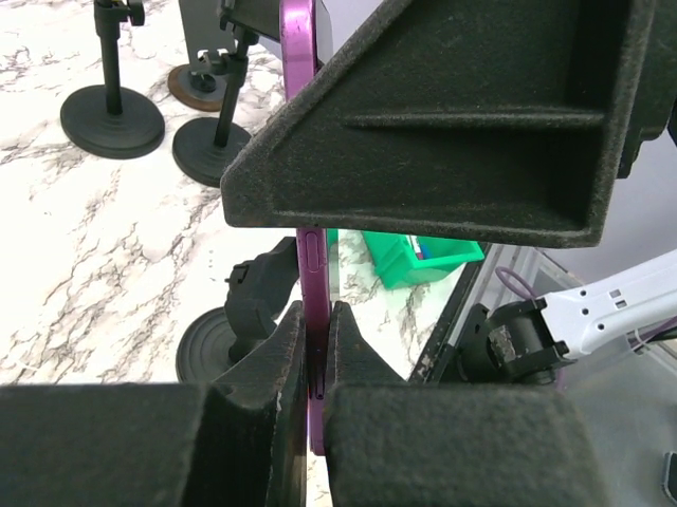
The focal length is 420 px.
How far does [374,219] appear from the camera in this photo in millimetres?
92

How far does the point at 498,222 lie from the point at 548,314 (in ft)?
1.220

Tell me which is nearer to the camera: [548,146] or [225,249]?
[548,146]

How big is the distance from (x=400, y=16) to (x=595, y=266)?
74.9 centimetres

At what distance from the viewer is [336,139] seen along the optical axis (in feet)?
0.291

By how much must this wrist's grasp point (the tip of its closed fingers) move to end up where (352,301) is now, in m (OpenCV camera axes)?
(0.020, 0.035, 0.370)

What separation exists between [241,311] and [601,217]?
0.180m

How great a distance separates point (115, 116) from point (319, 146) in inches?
19.98

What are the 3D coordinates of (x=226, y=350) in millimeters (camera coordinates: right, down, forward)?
(-114, 90, 409)

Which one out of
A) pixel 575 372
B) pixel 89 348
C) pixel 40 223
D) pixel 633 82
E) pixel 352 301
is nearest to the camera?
pixel 633 82

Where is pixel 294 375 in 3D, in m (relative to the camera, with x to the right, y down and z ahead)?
(-0.010, 0.024, 0.084)

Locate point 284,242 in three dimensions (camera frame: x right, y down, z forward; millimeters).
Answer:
(-39, -11, 276)

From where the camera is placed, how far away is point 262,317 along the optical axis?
8.72 inches

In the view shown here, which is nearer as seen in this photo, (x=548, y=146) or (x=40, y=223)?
(x=548, y=146)

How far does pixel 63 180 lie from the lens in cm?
44.9

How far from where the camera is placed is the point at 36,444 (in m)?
0.031

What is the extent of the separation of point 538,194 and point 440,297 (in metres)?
0.508

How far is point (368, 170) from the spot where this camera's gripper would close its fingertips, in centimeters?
7.1

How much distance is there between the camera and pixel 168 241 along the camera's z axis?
462 mm

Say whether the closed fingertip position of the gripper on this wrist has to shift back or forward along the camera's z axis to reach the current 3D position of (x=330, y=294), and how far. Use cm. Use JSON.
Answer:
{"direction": "back", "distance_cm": 2.7}

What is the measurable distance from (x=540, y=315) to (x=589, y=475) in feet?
1.408

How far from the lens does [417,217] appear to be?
9.0 centimetres

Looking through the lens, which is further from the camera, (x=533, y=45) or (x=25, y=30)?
(x=25, y=30)

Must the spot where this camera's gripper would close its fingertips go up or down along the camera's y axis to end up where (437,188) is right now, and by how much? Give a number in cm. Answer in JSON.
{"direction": "up", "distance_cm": 3.4}

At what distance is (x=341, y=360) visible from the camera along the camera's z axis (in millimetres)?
90

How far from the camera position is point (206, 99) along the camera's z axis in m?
0.581

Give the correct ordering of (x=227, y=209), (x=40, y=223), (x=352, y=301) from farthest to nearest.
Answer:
1. (x=352, y=301)
2. (x=40, y=223)
3. (x=227, y=209)
